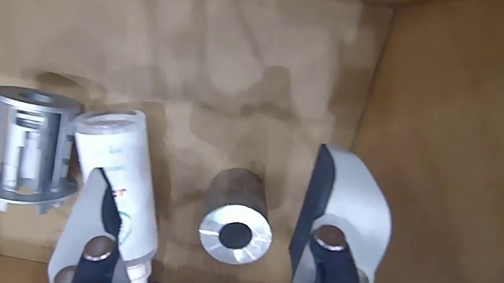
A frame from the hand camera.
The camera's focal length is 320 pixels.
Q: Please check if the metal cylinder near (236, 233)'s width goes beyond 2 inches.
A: no
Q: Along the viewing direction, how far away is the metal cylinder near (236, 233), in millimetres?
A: Somewhere near 165 millimetres.
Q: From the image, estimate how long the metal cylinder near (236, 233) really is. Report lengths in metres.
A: Probably 0.056 metres.
